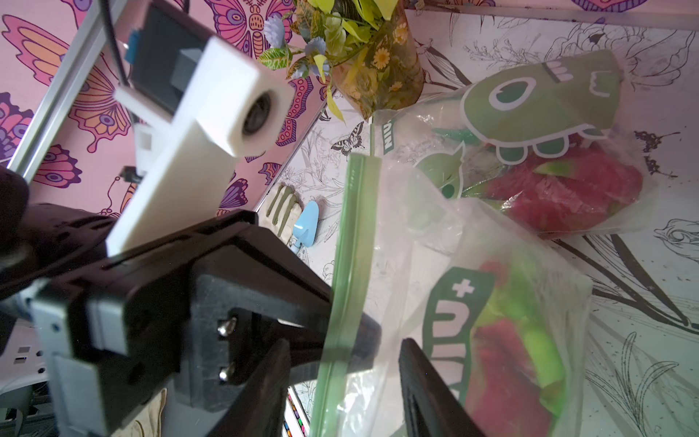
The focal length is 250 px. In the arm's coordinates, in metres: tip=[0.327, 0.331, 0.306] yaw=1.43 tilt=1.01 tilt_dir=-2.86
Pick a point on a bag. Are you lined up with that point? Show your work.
Bag: pixel (522, 141)
Going straight down, the gripper lands at: (353, 353)
Gap right in the image ≈ 0.100 m
Gap up in the image ≈ 0.177 m
Image right, in the arm's axes = (cos(yaw), sin(yaw)) = (cos(1.43), sin(1.43)) = (0.140, 0.990)
Image up, in the arm's axes = (-sin(yaw), cos(yaw)) = (-0.990, 0.140)
Move = gap right × image right + gap up × image up = 0.100 × (0.140, 0.990) + 0.177 × (-0.990, 0.140) = (-0.161, 0.124) m
New position = tip + move = (0.327, 0.331) + (-0.161, 0.124) = (0.166, 0.455) m
Distance to move = √((-0.161)² + 0.124²) = 0.203 m
Lined up (within 0.02 m)? 0.203 ≥ 0.02, so no
